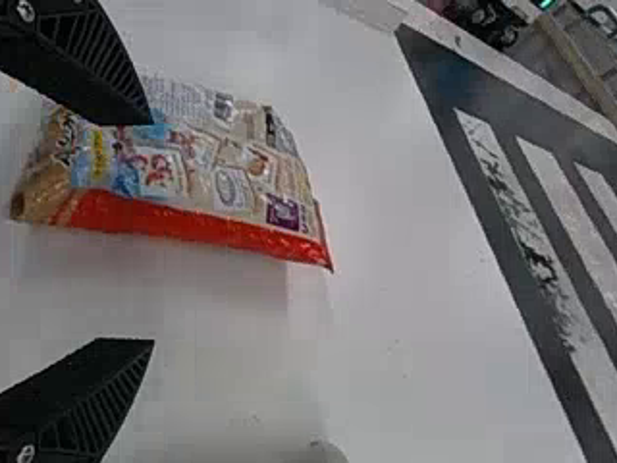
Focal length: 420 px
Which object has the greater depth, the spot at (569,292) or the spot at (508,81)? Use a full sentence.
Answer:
In terms of distance to the camera, between the spot at (569,292) and the spot at (508,81) the larger belongs to the spot at (508,81).
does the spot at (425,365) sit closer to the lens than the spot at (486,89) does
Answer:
Yes.
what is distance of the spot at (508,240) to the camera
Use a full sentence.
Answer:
Seen from the camera, the spot at (508,240) lies at a depth of 7.5 ft.
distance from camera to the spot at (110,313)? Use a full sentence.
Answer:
The z-distance from the camera to the spot at (110,313) is 0.9 ft.
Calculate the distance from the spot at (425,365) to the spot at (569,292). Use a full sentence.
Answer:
From the spot at (425,365) to the spot at (569,292) it is 8.0 ft.
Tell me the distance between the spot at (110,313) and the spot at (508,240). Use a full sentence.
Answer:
Taking depth into account, the spot at (110,313) and the spot at (508,240) are 7.7 ft apart.
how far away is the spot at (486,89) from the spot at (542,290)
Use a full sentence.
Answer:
Measured in 3D, the distance from the spot at (542,290) to the spot at (486,89) is 6.3 ft.
